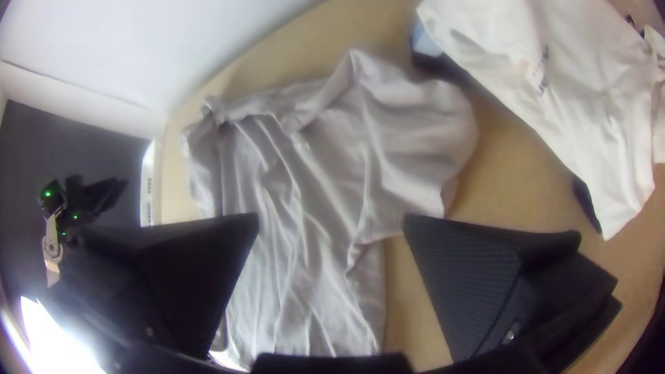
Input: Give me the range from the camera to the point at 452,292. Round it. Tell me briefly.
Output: I'd say 6cm.
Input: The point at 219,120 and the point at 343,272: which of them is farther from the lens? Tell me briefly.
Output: Probably the point at 219,120.
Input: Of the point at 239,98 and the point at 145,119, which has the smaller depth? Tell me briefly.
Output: The point at 239,98, it seems.
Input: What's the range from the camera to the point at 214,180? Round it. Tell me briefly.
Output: The point at 214,180 sits about 40cm away.
